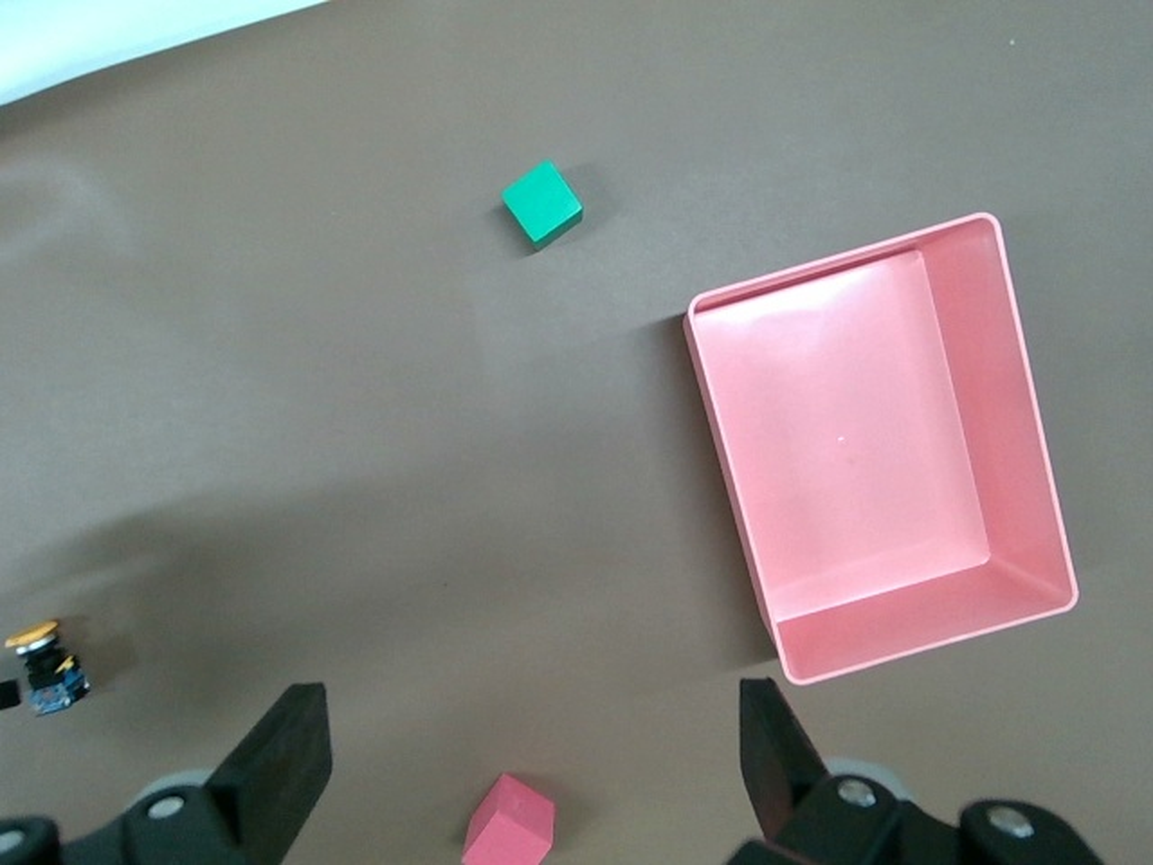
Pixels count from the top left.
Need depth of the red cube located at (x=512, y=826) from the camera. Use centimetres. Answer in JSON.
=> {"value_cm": 61.7}
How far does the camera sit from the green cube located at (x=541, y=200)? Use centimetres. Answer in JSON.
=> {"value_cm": 56.7}
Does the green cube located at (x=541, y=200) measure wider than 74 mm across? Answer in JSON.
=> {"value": false}
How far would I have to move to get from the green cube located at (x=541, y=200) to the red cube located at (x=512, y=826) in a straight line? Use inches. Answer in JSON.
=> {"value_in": 21.4}
